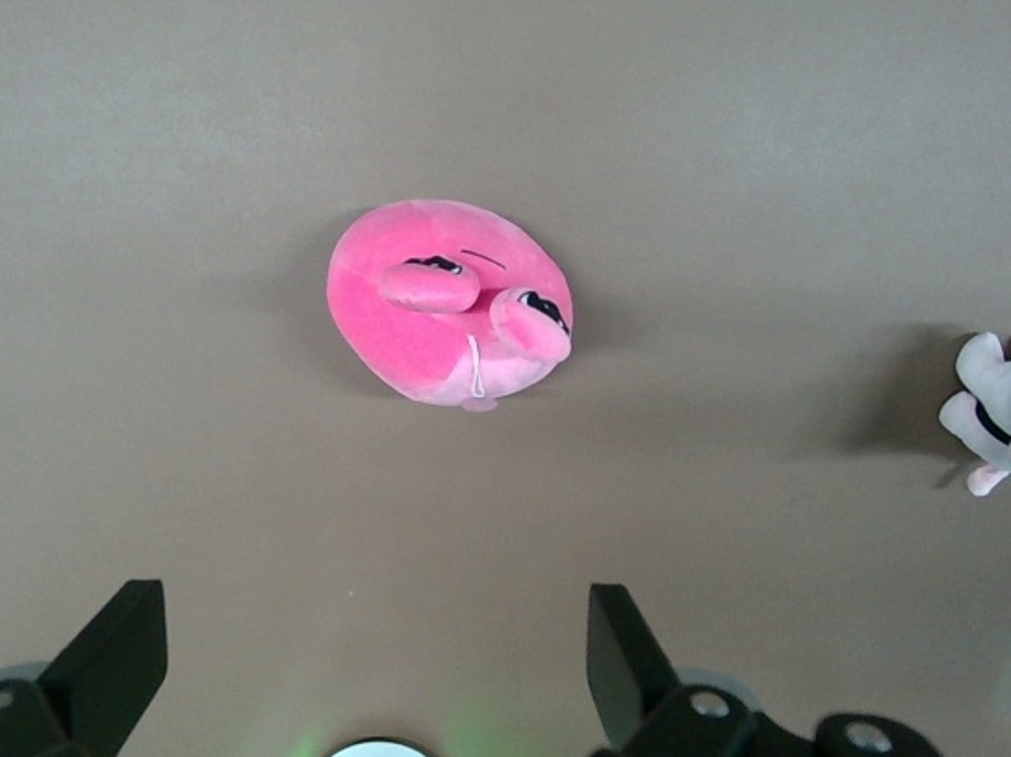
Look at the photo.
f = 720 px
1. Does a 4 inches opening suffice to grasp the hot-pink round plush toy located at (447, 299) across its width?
no
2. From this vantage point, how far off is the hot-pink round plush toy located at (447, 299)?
17 inches
